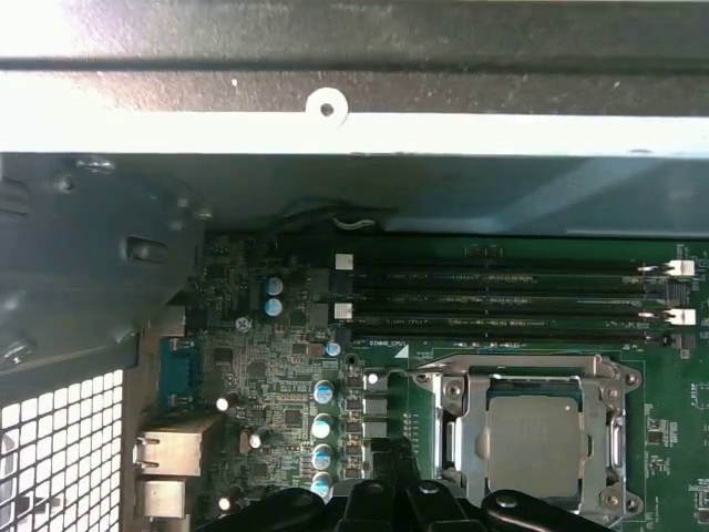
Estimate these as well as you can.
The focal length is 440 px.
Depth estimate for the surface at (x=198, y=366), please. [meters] 0.199
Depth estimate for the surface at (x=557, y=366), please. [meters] 0.195
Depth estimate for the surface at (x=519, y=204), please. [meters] 0.144
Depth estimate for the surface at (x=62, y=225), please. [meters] 0.088
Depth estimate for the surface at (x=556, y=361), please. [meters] 0.195
